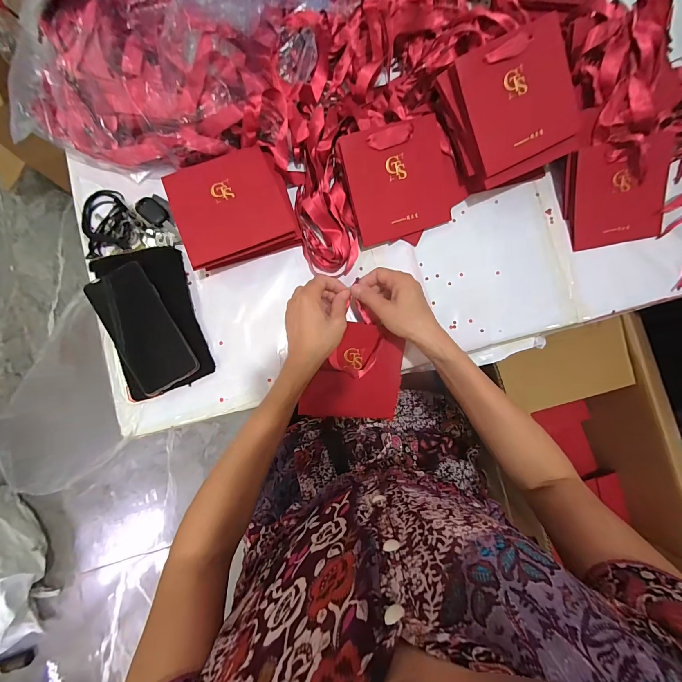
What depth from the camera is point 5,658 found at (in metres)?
1.123

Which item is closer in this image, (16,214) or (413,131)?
(413,131)

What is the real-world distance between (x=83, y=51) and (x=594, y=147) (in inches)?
26.78

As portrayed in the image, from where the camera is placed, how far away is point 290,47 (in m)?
0.440

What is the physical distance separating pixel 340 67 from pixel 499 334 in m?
0.448

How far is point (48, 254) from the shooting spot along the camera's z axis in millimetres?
1236

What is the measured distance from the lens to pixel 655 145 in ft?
1.474

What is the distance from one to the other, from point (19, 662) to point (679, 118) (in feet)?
7.633

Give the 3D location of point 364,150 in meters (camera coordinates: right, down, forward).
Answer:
(0.030, -0.249, 0.419)

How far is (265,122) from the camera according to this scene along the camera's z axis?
0.438 meters

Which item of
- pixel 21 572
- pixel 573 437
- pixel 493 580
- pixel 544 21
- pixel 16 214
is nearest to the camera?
pixel 493 580

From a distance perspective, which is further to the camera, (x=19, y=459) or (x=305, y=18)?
(x=19, y=459)

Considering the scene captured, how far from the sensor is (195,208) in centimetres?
41.7

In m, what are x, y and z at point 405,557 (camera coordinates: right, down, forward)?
(0.046, 0.155, 0.229)

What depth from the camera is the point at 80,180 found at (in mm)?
461

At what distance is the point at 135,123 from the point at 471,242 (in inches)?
18.88

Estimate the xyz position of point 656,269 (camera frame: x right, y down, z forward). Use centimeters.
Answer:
(48.1, -11.0, 48.9)

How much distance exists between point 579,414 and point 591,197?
0.619 m

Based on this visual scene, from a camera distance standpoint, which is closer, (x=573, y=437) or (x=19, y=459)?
(x=19, y=459)

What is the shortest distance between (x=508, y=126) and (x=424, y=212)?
0.142 m

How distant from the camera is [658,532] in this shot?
0.711 meters

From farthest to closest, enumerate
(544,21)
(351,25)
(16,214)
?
(16,214) → (351,25) → (544,21)

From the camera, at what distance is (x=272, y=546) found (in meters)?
0.294
